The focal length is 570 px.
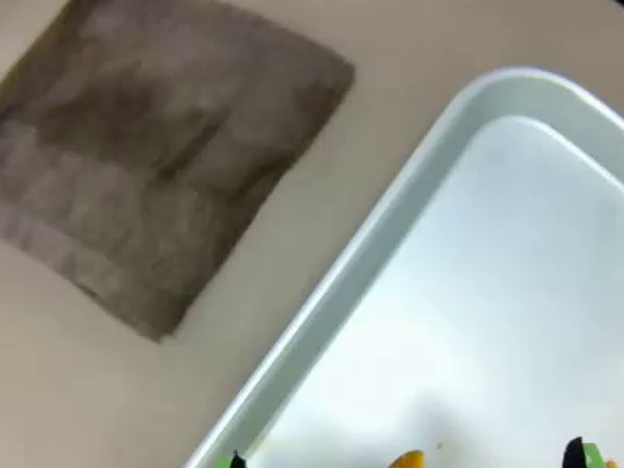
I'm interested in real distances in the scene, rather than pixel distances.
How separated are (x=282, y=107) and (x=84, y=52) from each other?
10.9 centimetres

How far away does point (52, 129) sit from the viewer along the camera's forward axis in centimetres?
25.8

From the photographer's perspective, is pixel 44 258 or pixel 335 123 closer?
pixel 44 258

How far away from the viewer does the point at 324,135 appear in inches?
10.63

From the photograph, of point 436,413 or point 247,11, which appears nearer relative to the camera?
point 436,413

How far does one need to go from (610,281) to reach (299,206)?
6.10 inches

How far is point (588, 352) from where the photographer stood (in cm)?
24.4

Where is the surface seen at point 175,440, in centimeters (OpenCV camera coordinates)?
(-5.9, 8.9, 23.2)

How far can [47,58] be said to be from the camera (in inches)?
10.73

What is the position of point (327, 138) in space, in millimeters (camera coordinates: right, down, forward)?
(8, -45, 270)

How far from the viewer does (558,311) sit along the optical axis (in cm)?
24.9

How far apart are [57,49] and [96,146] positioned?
0.069 meters

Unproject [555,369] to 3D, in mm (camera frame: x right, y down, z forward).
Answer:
(112, 60, 242)

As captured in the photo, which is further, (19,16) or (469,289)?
(19,16)

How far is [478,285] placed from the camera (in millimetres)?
252

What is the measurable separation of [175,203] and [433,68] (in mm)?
145

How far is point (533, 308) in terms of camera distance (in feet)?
0.819

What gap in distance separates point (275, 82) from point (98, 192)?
9.8 centimetres

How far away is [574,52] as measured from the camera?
28.9cm

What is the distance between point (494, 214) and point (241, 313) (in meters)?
0.126

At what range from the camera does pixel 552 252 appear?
257 millimetres
